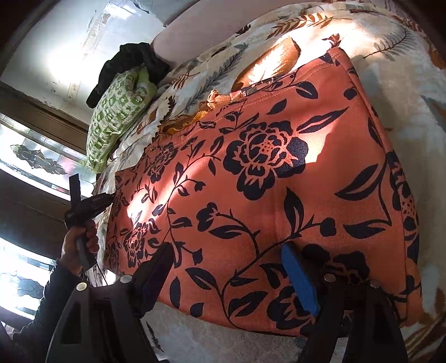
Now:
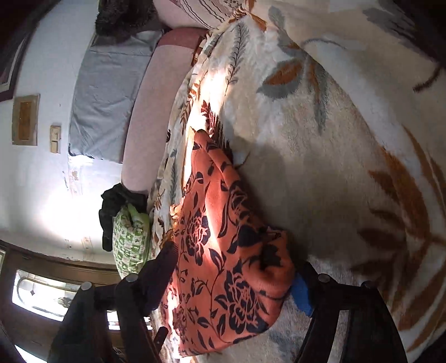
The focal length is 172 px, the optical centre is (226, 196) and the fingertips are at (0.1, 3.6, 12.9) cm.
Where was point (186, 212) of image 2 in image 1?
[248, 111]
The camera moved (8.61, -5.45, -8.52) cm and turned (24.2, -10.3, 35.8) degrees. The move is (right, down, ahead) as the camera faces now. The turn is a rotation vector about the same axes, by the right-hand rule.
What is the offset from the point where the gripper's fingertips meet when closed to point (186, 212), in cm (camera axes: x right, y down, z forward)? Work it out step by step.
In image 1: (248, 111)
Lens distortion: small
With the camera's turn undone = (248, 111) rotated by (-24.2, 10.3, -35.8) degrees = (246, 179)
Shift in x = 246 − 186 = 60 px
Pixels from centre = 246 − 226 = 20 px
Depth = (focal length × move right − pixels from centre × move ahead) ÷ shift = (172 × 8.61 − 20 × (-8.52)) ÷ 60 = (1480.92 − (-170.4)) ÷ 60 = 1651.32 ÷ 60 = 27.5 cm
Right of the camera = (x − centre x) × depth ÷ focal length = (186 − 226) × 27.5 ÷ 172 = -6.4 cm
Down from the camera = (y − centre y) × depth ÷ focal length = (212 − 196) × 27.5 ÷ 172 = 2.6 cm
From the fingertips = (right, down, depth) − fingertips = (-6.4, 2.6, 27.5) − (0.1, 3.6, 12.9) = (-6.5, -1.0, 14.6) cm
Between the fingers? no
